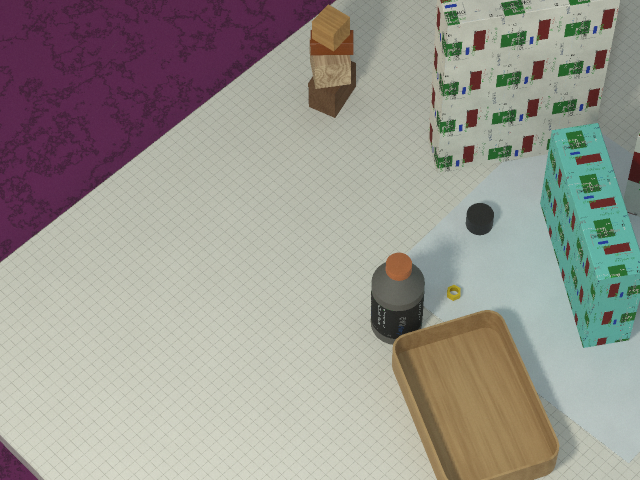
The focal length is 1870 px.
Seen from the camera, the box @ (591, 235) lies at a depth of 6.9 feet.
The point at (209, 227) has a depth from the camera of 7.6 feet.
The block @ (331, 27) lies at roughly 7.5 feet from the camera.
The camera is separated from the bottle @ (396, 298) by 7.0 feet.
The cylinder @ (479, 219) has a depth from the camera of 7.5 feet.
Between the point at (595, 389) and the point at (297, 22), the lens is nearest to the point at (595, 389).
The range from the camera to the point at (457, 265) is 7.5 feet.
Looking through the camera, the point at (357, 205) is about 7.7 feet away.
